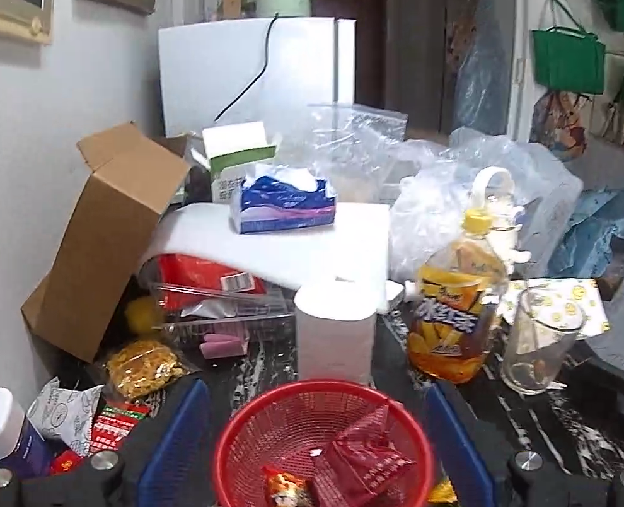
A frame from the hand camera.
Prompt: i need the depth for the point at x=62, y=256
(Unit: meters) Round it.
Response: From where the picture was taken, the point at x=62, y=256 is about 0.35 m away.

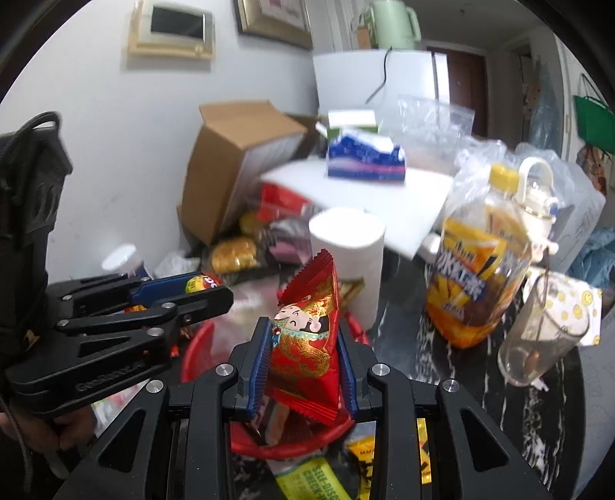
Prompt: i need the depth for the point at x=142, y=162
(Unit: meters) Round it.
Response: From where the picture was taken, the point at x=142, y=162 is about 0.34 m away.

